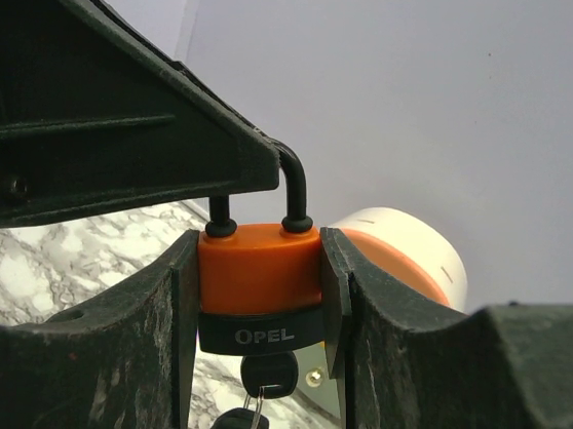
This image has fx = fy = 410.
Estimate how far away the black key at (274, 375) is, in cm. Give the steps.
Physical size ≈ 2.1 cm
Edge pixels: (241, 379), (297, 373)
Apparent size = √((297 - 241)² + (379 - 373)²) = 56 px
Distance from the camera = focal length · physical size / apparent size = 410 · 2.1 / 56 = 15.4 cm
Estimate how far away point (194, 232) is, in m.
0.137
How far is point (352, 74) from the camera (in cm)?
66.7
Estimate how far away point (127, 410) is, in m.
0.069
